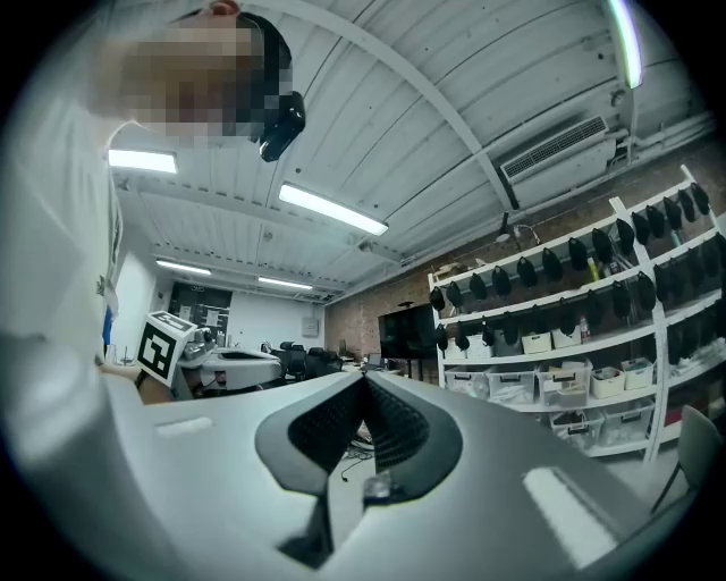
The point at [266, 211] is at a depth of 1.89 m.
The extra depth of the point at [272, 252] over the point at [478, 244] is 1.01 m.
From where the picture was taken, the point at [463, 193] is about 1.74 m away.
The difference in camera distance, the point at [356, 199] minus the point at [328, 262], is -1.68 m.
